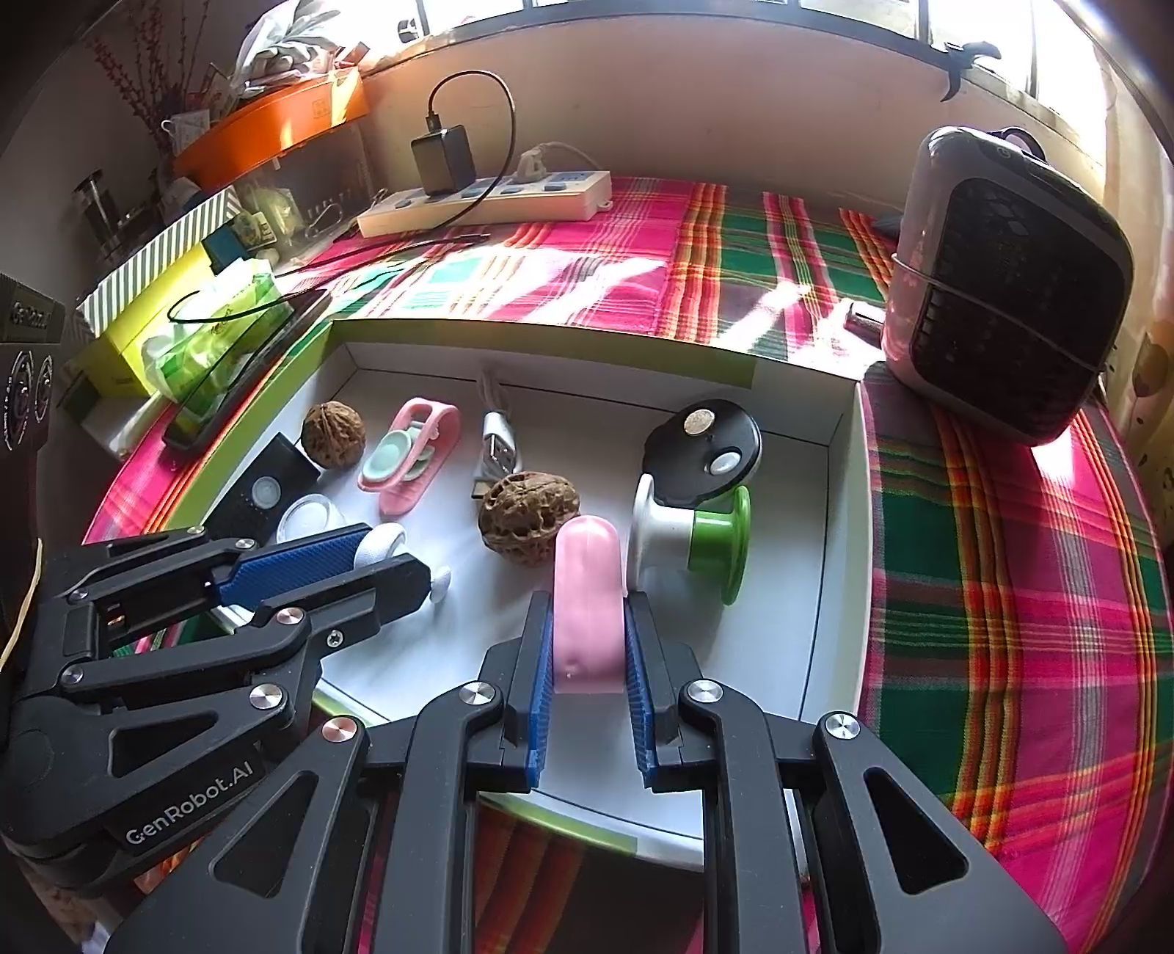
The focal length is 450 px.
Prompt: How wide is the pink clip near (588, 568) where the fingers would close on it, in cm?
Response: 1.7 cm

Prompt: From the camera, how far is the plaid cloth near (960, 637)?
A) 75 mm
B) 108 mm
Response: B

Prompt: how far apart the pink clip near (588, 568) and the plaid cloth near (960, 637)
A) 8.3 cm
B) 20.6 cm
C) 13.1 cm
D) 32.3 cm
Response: C

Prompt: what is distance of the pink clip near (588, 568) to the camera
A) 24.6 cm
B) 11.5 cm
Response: B

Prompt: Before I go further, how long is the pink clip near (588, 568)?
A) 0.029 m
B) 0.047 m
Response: B

